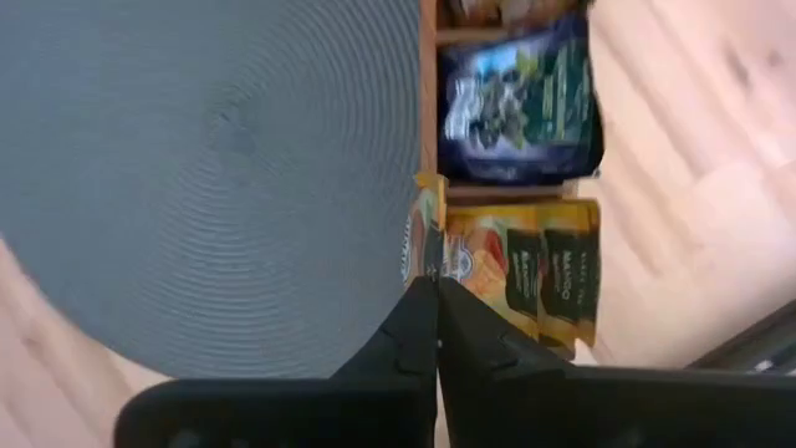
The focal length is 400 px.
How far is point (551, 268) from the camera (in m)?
0.18
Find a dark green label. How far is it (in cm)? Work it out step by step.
Location: (524, 242)
Endpoints: (522, 312), (524, 231)
Span in the image = √((524 - 522)² + (312 - 231)²) = 81 px
Physical span ≈ 3.9 cm
Depth = focal length · physical span / span in the image = 400 · 3.9 / 81 = 19.3 cm
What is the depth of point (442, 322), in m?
0.08
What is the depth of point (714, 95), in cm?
23.6
